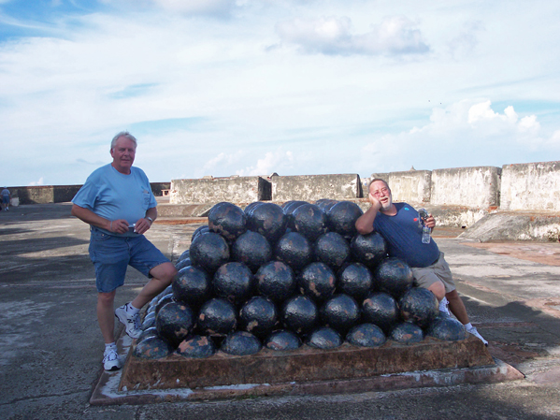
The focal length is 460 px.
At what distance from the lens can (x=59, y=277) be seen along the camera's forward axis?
6.02 m

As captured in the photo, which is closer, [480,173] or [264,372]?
[264,372]

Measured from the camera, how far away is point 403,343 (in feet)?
9.31

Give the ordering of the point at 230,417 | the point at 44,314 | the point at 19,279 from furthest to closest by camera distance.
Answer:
1. the point at 19,279
2. the point at 44,314
3. the point at 230,417

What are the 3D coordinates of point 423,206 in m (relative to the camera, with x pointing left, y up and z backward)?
(-4.06, 0.10, -13.08)

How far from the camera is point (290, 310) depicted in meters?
2.85

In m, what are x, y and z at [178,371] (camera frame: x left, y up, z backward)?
(0.58, -0.92, -2.62)

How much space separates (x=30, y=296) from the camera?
4892mm

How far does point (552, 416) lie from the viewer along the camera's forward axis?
7.72 feet

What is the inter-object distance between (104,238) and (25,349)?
1145 mm

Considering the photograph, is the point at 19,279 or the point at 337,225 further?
the point at 19,279

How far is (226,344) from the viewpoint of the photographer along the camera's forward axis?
2734 millimetres

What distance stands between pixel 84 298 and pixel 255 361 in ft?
9.49

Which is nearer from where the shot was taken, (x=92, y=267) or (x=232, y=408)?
(x=232, y=408)

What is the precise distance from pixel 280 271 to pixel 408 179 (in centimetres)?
1197

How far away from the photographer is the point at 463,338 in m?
2.90

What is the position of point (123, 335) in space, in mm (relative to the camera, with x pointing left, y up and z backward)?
(1241, -996, -3680)

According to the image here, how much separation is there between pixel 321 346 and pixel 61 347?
1960 millimetres

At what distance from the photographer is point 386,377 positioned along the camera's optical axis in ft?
8.93

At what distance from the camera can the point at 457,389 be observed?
2690 mm

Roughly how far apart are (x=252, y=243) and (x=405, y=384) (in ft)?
4.10

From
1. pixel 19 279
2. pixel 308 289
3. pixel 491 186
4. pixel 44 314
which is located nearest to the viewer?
pixel 308 289

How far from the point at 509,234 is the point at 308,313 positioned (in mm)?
8190
